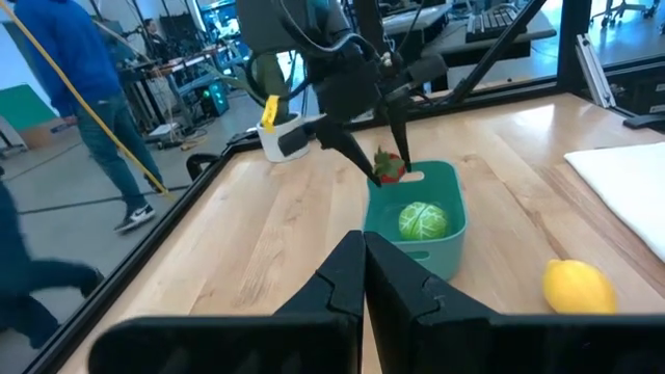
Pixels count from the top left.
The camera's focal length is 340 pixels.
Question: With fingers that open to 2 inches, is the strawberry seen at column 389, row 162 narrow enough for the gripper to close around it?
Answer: Yes

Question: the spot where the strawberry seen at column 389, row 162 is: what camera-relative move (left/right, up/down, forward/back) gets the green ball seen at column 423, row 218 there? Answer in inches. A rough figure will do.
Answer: left 1, up 2, forward 0

